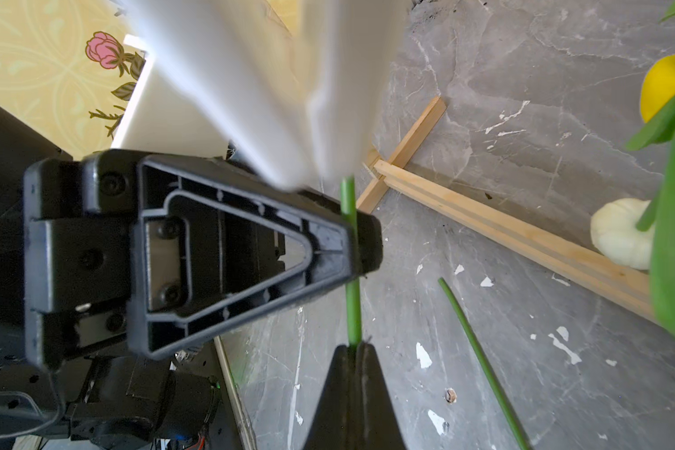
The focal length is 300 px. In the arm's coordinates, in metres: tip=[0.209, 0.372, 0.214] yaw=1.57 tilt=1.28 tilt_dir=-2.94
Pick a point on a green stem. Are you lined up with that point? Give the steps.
Green stem: pixel (448, 292)
Spot straight below the gripper: (506, 437)
Gap right in the picture: about -0.019 m
Gap up in the picture: about 0.107 m
Picture right, in the arm's axes = (cos(yaw), sin(yaw)) = (cos(1.57), sin(1.57)) = (0.001, 1.000)
Picture up, in the arm's axes = (-sin(yaw), cos(yaw)) = (-1.000, 0.001)
Move = gap right * picture right + gap up * picture up = -0.019 * (0.001, 1.000) + 0.107 * (-1.000, 0.001) = (-0.107, -0.019) m
New position = tip + move = (0.209, 0.372) + (-0.107, -0.019) = (0.102, 0.353) m
Length of the move = sqrt((-0.107)^2 + (-0.019)^2) = 0.109 m
Lined up (within 0.02 m)? 0.109 >= 0.02, so no
